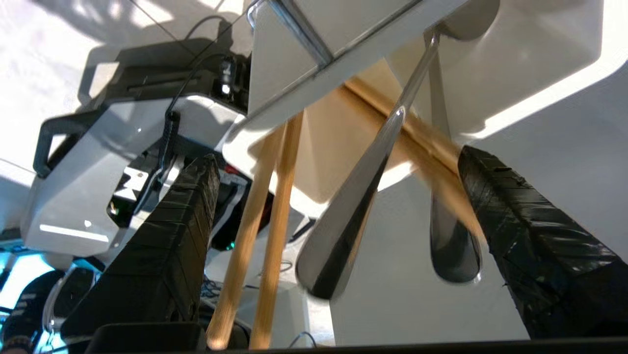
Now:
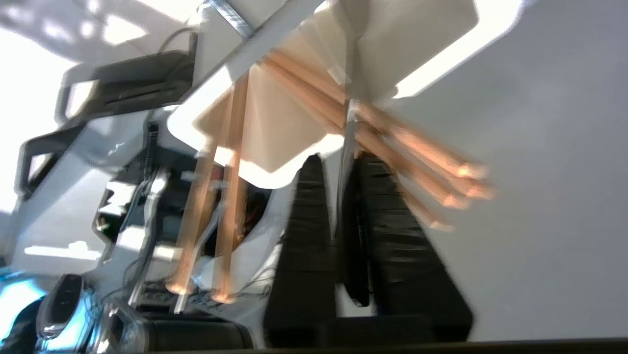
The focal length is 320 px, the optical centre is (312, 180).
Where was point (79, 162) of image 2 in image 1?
[98, 145]
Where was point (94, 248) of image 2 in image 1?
[107, 230]
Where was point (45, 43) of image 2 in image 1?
[74, 20]
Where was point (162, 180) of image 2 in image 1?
[178, 168]
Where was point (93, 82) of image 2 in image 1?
[118, 64]
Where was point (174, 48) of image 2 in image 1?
[202, 35]
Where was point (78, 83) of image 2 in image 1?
[103, 64]
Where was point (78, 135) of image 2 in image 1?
[99, 119]
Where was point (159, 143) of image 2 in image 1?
[179, 133]
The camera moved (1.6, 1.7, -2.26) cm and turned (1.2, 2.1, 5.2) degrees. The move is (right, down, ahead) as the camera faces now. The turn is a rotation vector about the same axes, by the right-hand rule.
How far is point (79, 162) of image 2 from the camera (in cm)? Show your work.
Same point in image 1: (98, 145)
Lens distortion: small
Corrected for the turn = (98, 145) rotated by (-1.2, -2.1, -5.2) degrees = (79, 171)
Disparity in y = 171 − 162 = 9 px, too small to triangulate
Depth ≈ 56.0 cm
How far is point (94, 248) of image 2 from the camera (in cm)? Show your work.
Same point in image 1: (107, 230)
Lens distortion: small
Corrected for the turn = (107, 230) rotated by (-1.2, -2.1, -5.2) degrees = (95, 258)
Disparity in y = 258 − 248 = 10 px
Pixels from centre = 258 − 180 = 78 px
Depth = (focal length × move down − pixels from centre × move ahead) / disparity = (320 × 1.7 − 78 × (-2.26)) / 10 = (544 − (-176.28)) / 10 = 720.28 / 10 = 72.0 cm
